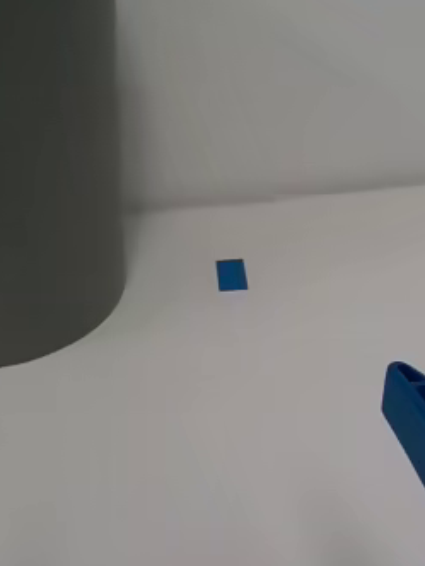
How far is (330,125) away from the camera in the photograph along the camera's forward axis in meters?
0.522

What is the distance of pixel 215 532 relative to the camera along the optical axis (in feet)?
0.965

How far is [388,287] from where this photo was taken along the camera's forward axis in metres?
0.435

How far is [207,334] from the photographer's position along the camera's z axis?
1.323 ft

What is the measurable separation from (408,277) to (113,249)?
0.188 m

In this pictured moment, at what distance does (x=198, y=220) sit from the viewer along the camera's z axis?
522 mm

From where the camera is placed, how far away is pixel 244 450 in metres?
0.330

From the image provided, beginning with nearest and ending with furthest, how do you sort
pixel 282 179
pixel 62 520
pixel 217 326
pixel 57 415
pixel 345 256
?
pixel 62 520
pixel 57 415
pixel 217 326
pixel 345 256
pixel 282 179

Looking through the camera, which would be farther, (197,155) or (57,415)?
(197,155)

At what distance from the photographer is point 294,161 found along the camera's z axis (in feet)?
1.758

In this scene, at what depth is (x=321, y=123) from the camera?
1.706 ft

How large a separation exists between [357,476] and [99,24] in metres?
0.247

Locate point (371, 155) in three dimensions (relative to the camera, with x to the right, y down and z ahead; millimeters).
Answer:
(125, -102, 540)

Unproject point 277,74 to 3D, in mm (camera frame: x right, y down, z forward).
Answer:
(49, -157, 493)

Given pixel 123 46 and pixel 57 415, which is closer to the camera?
pixel 57 415

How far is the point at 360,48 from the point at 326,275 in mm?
175

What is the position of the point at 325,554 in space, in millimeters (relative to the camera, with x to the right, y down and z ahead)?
(43, 106, 285)

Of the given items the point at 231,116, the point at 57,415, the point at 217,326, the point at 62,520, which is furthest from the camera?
the point at 231,116

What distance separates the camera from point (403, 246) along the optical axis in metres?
0.475

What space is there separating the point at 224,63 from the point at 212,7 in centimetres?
4.3

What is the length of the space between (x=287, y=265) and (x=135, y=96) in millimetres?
169

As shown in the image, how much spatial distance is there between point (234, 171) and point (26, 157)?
242mm

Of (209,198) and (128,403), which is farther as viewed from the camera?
(209,198)
